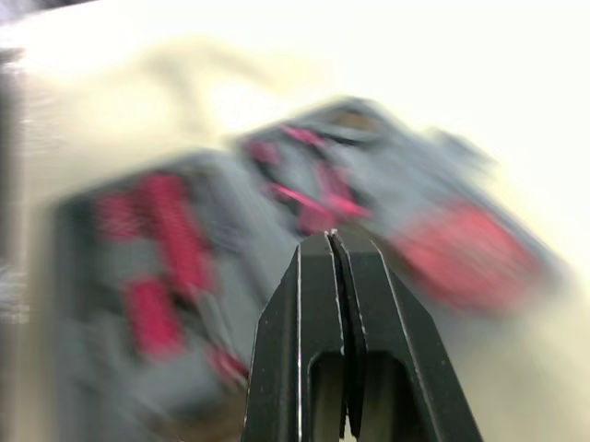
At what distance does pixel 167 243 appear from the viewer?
8.49 inches

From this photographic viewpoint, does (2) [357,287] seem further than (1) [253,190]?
No

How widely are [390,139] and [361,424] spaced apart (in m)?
0.225

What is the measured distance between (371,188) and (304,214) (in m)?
0.047

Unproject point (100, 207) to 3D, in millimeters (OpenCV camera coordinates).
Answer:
(-130, -8, 239)

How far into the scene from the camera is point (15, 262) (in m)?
0.232

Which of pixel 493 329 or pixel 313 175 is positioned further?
pixel 313 175

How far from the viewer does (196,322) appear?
18.4cm

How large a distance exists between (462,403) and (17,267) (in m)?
0.269

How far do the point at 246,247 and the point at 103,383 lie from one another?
97 mm

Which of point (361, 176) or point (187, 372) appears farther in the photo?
point (361, 176)

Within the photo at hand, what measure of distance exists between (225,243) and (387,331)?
168mm

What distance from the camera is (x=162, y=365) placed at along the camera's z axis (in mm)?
171

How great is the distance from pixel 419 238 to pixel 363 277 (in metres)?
0.145

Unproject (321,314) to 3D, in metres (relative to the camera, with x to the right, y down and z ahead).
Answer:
(0.004, 0.016, 0.062)

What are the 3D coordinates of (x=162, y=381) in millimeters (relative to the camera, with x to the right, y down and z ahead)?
(-62, 75, 167)

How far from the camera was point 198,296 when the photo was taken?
0.193m

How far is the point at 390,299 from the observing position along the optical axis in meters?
0.065

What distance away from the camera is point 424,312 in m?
0.064

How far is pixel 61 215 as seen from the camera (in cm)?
23.4

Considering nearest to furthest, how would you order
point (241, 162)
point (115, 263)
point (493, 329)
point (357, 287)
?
point (357, 287)
point (493, 329)
point (115, 263)
point (241, 162)

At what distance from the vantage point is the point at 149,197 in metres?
0.241

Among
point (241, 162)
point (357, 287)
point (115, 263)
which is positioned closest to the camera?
point (357, 287)
